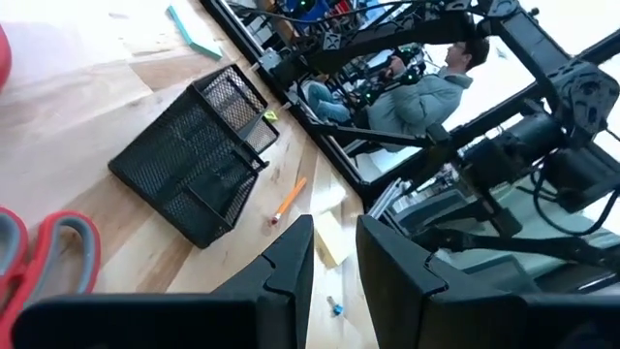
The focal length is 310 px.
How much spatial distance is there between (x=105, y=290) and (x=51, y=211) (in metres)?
0.058

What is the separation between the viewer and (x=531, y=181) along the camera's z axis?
42.1 centimetres

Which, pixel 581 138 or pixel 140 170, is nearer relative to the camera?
pixel 140 170

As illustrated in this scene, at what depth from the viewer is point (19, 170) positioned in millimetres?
189

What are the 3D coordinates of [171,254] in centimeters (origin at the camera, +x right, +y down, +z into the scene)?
(-11.1, 6.1, 24.7)

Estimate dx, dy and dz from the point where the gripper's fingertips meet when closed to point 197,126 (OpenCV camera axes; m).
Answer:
(-0.092, -0.055, 0.115)

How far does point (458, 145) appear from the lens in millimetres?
725

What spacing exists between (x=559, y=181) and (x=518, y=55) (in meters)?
0.225

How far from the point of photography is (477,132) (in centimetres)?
71.1

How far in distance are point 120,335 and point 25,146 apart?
233mm

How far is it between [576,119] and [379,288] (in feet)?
1.593

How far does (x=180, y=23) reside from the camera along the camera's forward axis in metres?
0.494

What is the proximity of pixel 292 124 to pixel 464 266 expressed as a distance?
1.864 meters

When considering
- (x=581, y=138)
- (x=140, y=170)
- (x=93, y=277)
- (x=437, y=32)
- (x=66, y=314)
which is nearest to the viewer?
(x=66, y=314)

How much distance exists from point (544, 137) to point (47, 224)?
1.755 feet

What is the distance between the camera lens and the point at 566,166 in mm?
403

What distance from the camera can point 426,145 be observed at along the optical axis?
29.16 inches

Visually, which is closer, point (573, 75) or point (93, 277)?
point (93, 277)

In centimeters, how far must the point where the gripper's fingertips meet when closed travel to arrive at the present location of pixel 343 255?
42.8

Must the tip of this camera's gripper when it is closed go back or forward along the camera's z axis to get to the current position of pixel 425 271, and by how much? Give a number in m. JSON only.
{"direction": "back", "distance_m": 0.043}

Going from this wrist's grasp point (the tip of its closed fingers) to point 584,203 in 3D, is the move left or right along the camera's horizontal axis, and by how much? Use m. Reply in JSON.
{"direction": "right", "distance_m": 0.329}

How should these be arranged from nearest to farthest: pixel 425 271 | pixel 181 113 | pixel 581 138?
pixel 425 271 → pixel 181 113 → pixel 581 138

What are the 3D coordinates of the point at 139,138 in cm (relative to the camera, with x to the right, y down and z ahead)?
(-13.0, -2.9, 23.5)

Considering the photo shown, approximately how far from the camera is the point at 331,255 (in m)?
0.485

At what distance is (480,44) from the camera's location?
54.3 cm

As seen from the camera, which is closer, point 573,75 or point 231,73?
point 231,73

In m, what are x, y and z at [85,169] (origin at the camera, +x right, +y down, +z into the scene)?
(-0.165, -0.006, 0.226)
